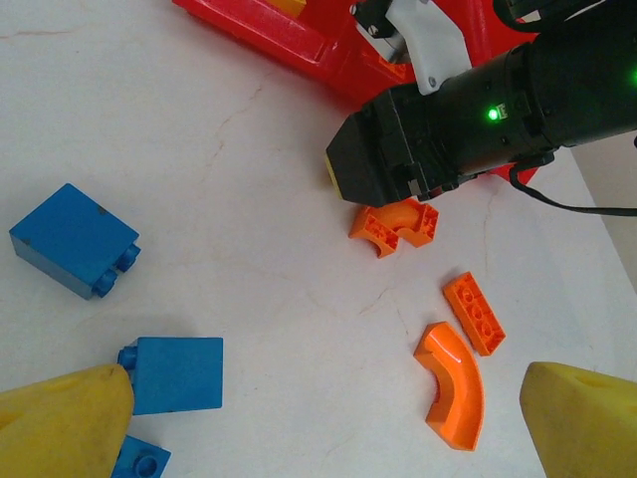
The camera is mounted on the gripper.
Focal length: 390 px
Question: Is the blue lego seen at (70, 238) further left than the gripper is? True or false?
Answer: True

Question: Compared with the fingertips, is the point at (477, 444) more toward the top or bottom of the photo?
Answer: Bottom

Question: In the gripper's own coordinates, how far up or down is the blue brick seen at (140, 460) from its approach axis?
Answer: Down 0.083 m

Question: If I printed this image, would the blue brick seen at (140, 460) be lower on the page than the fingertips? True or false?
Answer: True

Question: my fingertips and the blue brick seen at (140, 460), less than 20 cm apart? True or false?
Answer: True

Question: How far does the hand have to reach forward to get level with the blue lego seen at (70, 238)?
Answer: 0.081 m

